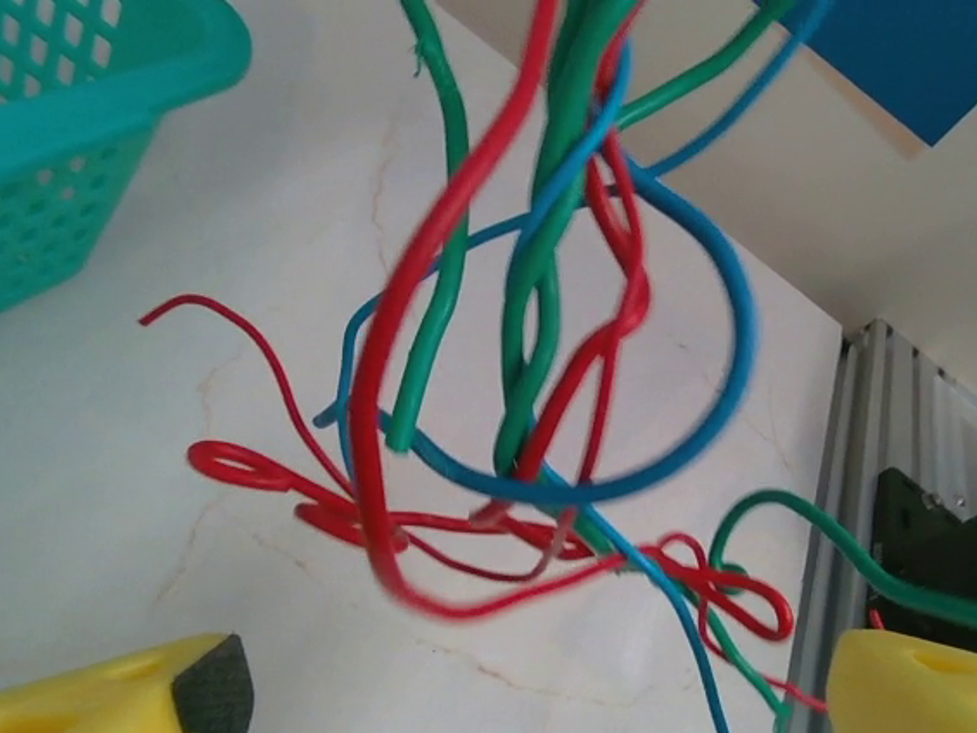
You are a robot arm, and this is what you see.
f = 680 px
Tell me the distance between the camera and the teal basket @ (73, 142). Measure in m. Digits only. 0.150
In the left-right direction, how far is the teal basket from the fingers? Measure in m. left by 0.103
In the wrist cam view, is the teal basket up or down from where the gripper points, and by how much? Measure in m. up by 0.062
